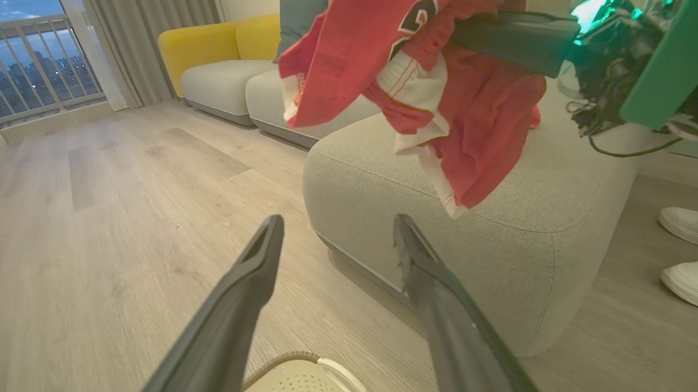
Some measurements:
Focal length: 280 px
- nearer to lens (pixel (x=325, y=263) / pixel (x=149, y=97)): Pixel (x=325, y=263).
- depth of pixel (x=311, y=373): 0.43 metres.
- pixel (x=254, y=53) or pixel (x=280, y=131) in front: Pixel (x=280, y=131).
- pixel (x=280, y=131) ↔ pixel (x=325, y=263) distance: 0.97 metres.
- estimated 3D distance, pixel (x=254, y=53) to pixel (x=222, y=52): 0.36 metres.
